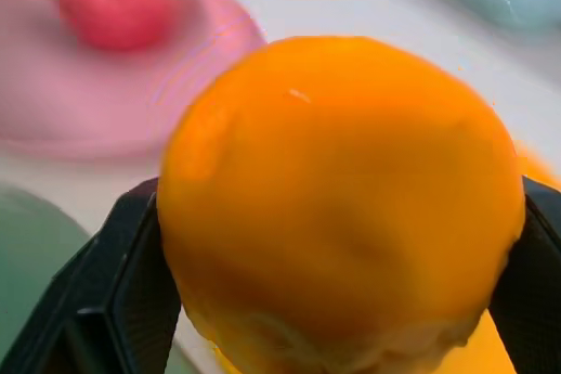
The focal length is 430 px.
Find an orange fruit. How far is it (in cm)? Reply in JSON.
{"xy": [340, 216], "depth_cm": 5.8}
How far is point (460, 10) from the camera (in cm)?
42.4
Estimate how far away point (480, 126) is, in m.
0.067
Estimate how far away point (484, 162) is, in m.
0.065
